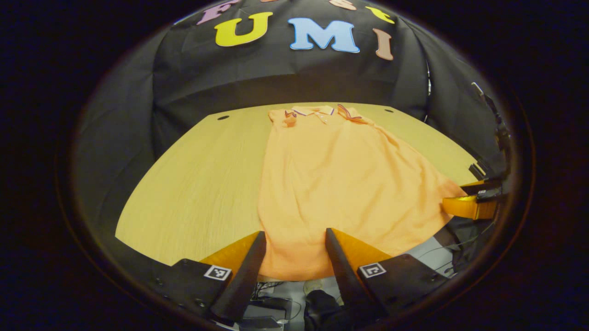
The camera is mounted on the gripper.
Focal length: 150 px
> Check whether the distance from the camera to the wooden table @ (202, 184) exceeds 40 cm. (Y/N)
N
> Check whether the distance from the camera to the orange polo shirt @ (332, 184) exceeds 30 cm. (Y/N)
N
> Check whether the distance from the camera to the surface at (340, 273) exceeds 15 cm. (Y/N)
N
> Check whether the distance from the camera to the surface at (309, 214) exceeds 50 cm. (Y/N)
N
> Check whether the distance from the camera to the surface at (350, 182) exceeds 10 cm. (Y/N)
Y
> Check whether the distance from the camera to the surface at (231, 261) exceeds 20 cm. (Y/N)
N
